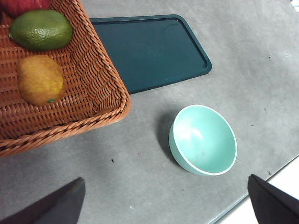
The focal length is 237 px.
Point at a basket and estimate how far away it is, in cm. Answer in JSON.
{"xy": [85, 112], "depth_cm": 35.7}
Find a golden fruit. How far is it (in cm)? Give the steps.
Pixel: (40, 80)
Edges: (36, 55), (45, 104)
Span in pixels = √((45 − 36)² + (104 − 55)²) = 50 px
Actual span ≈ 6.5 cm
Depth = focal length × actual span ÷ span in pixels = 237 × 6.5 ÷ 50 = 30.8 cm
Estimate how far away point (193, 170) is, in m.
0.356
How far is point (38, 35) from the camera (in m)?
0.325
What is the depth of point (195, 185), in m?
0.400
